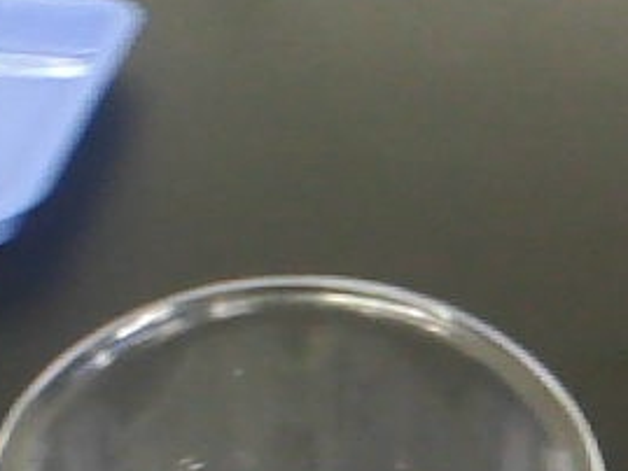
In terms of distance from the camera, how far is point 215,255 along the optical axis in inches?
21.13

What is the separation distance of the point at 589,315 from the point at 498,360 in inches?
15.66

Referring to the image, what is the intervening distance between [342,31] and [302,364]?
2.103 feet

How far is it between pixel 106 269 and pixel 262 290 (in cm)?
41.0

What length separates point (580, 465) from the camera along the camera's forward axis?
10.4 centimetres

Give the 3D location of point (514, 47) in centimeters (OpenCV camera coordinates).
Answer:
(12.4, -11.6, 72.6)

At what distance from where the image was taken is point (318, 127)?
63.9 centimetres

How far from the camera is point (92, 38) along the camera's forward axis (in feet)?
2.307

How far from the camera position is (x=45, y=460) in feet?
0.363

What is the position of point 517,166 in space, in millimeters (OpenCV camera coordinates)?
(105, -36, 605)

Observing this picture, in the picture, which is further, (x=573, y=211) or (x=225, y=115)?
(x=225, y=115)

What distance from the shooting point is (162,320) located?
122 millimetres

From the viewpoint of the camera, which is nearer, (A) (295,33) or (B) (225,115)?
(B) (225,115)

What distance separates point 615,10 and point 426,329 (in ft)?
2.293

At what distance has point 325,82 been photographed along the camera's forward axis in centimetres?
68.5

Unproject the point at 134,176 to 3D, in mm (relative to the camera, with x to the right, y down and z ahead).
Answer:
(-92, -30, 595)

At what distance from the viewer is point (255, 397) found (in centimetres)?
12.1

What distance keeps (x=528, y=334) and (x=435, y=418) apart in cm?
37.9

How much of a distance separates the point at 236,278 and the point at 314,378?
0.385m

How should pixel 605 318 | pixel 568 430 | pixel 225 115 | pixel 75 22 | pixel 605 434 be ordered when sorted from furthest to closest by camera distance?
pixel 75 22 > pixel 225 115 > pixel 605 318 > pixel 605 434 > pixel 568 430

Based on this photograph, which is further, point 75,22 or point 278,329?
point 75,22

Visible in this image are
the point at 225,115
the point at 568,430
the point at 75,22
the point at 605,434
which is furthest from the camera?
the point at 75,22

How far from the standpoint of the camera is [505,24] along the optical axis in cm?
75.6
